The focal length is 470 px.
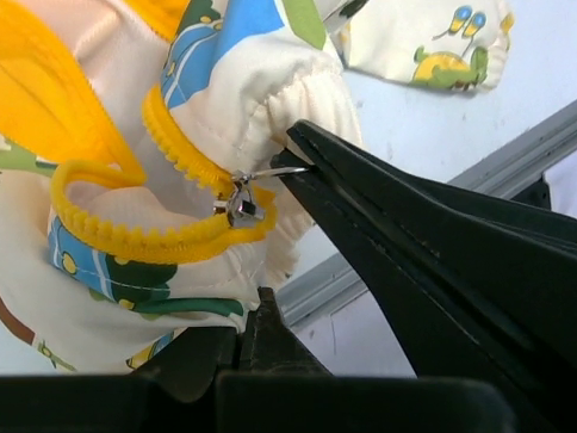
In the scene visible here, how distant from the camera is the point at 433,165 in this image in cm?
43.9

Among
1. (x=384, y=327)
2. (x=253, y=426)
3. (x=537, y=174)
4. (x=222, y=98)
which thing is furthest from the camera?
(x=537, y=174)

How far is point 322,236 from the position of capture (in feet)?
1.284

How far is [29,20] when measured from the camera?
0.233 meters

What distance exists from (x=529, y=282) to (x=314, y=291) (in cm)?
33.2

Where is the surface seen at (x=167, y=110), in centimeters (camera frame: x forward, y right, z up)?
(12.2, -3.2, 2.8)

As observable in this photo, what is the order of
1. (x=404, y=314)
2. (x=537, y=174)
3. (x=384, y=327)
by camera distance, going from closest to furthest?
(x=404, y=314) → (x=384, y=327) → (x=537, y=174)

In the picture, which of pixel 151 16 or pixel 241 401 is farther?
pixel 151 16

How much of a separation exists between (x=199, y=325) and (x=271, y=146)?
0.047 metres

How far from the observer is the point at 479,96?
45.2 cm

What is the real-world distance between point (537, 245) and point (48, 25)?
10.46 inches

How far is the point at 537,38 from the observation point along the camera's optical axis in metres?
0.479

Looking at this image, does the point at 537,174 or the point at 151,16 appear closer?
the point at 151,16

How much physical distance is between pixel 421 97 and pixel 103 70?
26.5 centimetres

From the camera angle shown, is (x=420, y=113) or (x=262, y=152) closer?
(x=262, y=152)

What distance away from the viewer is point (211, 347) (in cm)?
9.2

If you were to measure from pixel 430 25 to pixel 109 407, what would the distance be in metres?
0.405

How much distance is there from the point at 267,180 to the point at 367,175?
0.032 metres

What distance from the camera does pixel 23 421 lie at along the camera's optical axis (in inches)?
1.22

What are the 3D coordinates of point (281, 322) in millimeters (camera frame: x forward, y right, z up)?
(111, -2, -25)

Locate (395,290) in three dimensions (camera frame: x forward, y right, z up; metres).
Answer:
(0.085, 0.019, -0.013)

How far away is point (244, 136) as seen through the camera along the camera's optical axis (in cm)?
11.5

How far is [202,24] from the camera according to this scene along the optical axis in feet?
0.415
